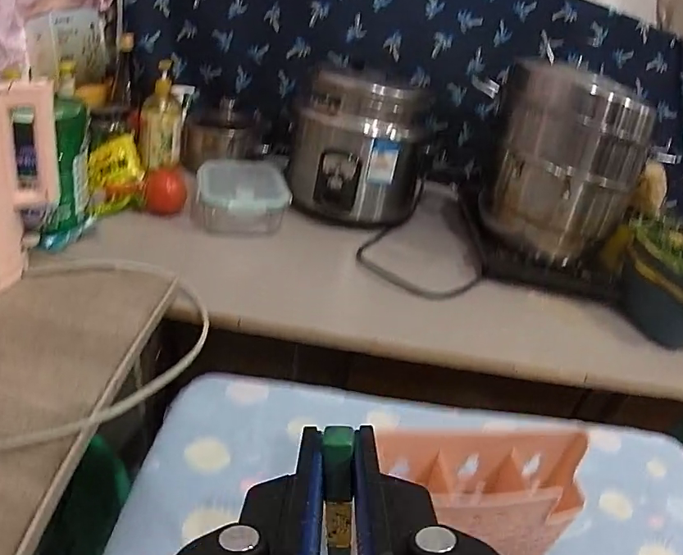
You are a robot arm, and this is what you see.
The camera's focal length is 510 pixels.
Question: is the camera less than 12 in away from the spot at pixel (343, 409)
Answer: No.

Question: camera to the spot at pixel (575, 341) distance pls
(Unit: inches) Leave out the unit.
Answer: 27.9

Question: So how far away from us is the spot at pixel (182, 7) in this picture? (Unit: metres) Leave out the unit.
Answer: 0.975

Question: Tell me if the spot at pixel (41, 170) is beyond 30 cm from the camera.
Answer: Yes.

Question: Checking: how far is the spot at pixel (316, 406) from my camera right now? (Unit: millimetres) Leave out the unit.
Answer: 561

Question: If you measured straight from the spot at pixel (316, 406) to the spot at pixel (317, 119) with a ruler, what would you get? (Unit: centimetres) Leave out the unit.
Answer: 48.3

